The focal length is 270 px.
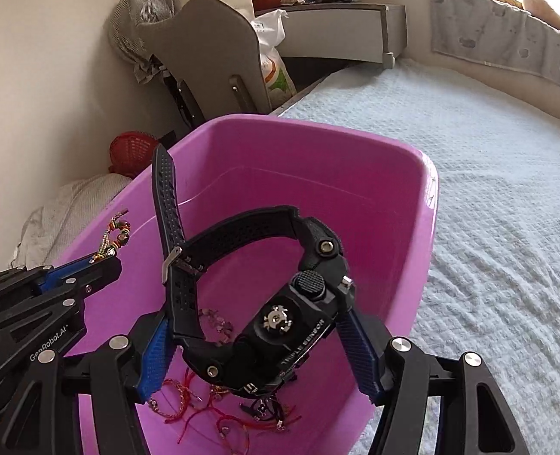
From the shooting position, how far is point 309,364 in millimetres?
270

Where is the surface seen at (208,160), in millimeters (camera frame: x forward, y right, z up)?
(293, -82, 78)

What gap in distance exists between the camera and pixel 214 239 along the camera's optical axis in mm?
110

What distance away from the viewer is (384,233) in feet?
0.86

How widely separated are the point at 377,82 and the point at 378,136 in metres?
0.67

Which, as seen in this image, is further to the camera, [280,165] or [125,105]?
[125,105]

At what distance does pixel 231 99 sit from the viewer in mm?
755

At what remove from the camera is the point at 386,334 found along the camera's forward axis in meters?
0.08

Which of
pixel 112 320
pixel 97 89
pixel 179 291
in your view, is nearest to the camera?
pixel 179 291

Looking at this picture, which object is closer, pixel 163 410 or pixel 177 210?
pixel 177 210

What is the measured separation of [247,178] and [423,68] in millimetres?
987

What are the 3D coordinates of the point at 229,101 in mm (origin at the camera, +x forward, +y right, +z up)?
(768, -155, 405)

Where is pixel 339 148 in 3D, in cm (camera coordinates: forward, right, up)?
(23.8, 5.7, 7.4)

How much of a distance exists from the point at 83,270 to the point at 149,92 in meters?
1.23

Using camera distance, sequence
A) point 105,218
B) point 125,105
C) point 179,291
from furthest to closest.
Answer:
point 125,105 → point 105,218 → point 179,291

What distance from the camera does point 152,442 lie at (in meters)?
0.21

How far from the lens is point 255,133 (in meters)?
0.28

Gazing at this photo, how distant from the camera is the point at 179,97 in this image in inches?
38.81

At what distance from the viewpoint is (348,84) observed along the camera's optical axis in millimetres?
717

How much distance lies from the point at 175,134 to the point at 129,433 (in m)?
1.45

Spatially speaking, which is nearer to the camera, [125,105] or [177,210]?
[177,210]

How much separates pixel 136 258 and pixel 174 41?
27.61 inches

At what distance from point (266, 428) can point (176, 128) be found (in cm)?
138.3
